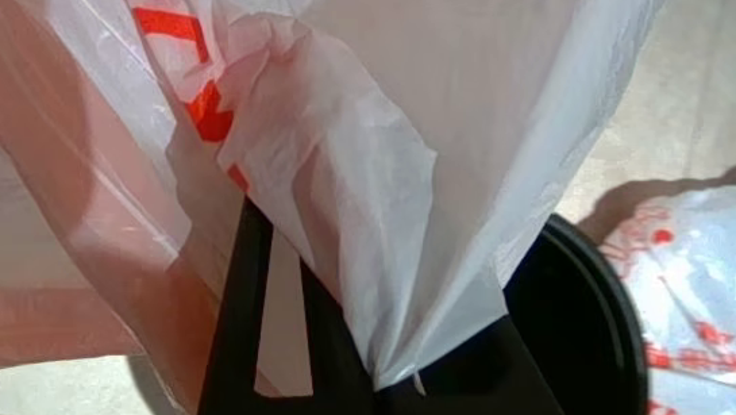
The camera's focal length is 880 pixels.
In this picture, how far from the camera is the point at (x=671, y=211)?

About 0.803 metres.

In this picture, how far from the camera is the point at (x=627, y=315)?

About 0.564 metres.

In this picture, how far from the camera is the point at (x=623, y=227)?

About 0.812 metres.

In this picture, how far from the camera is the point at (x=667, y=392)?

About 0.732 metres.

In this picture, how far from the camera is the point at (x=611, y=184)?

About 0.891 metres.

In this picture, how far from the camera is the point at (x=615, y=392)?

About 0.572 metres.

